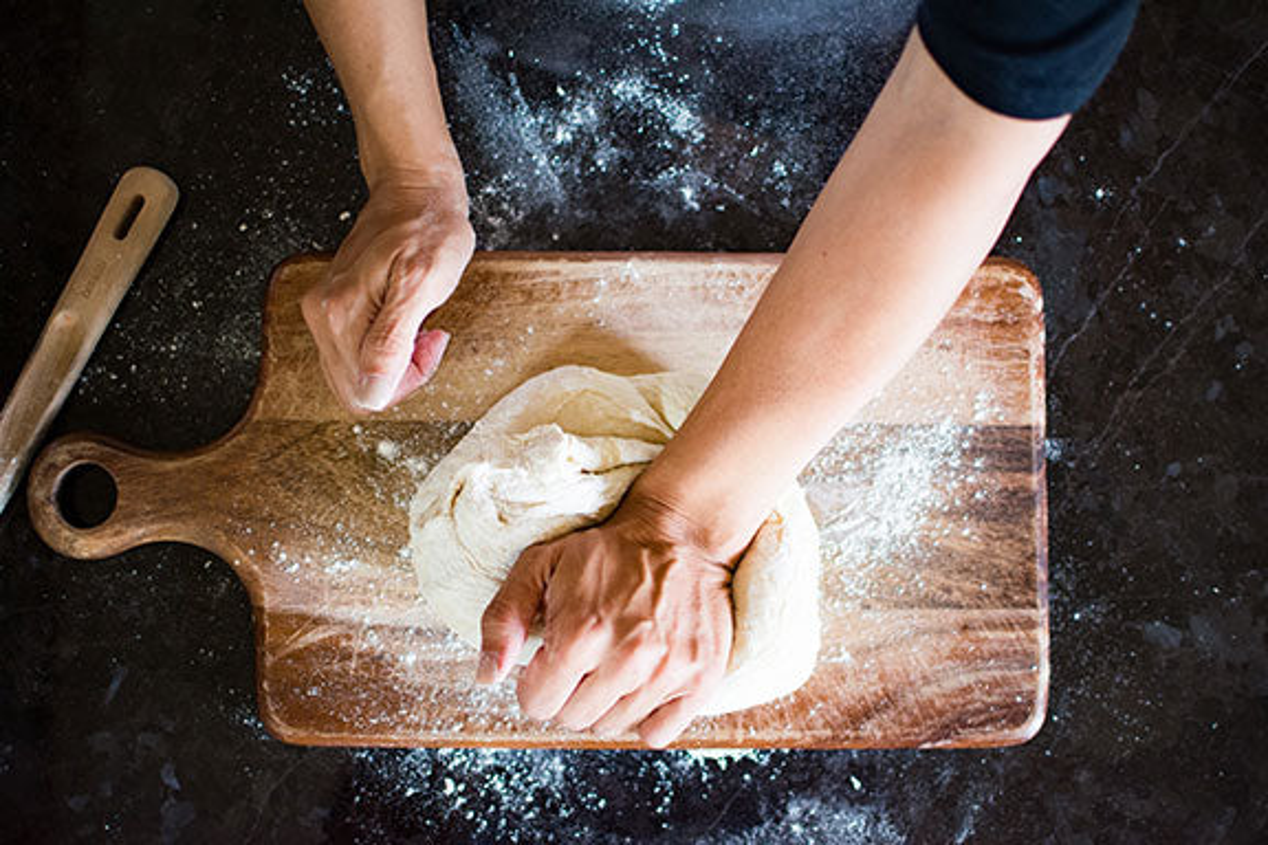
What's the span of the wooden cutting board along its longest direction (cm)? 47.8 cm
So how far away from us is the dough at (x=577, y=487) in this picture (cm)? 45.1 cm
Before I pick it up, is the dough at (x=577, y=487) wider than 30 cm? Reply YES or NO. NO
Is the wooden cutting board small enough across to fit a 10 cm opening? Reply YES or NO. NO
